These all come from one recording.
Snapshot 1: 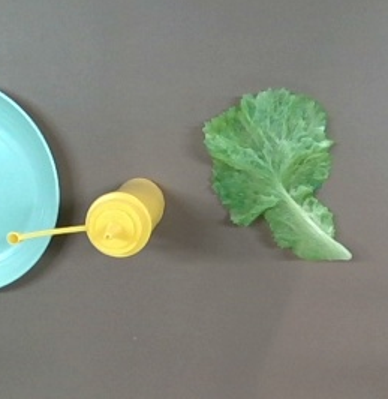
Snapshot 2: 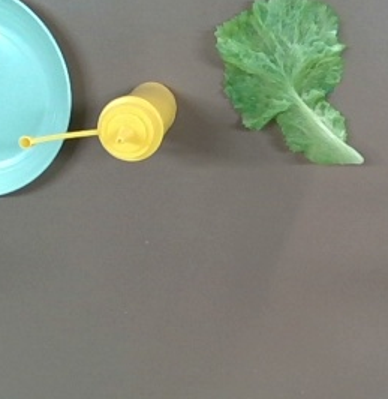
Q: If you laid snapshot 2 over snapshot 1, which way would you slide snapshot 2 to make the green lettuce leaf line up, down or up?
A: down
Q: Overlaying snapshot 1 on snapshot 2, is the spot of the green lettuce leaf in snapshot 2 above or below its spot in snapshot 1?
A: above
